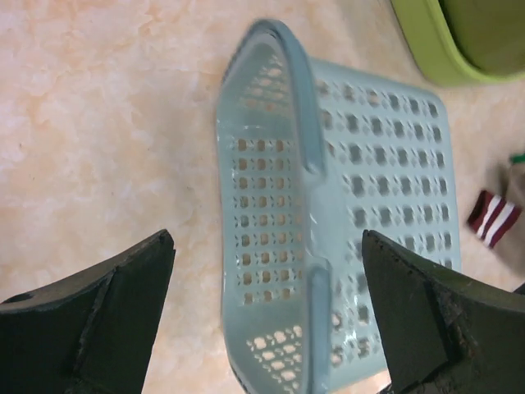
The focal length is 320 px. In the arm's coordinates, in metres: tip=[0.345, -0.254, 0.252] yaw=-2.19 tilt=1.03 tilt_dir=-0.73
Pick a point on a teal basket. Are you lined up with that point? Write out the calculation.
Teal basket: at (334, 151)
Going straight down, the gripper lands at: (236, 242)
Error right in the image ≈ 0.051 m
Error up in the image ≈ 0.057 m
Image right, in the arm's axes = (cos(yaw), sin(yaw)) = (cos(-2.19), sin(-2.19)) = (-0.580, -0.814)
Image up, in the arm's axes = (-sin(yaw), cos(yaw)) = (0.814, -0.580)
Move = error right × image right + error up × image up = 0.051 × (-0.580, -0.814) + 0.057 × (0.814, -0.580) = (0.017, -0.075) m
Goal = tip + move = (0.345, -0.254) + (0.017, -0.075) = (0.362, -0.329) m
Distance to move = √(0.017² + (-0.075)²) = 0.077 m
Lined up (within 0.02 m)? 0.077 ≥ 0.02, so no
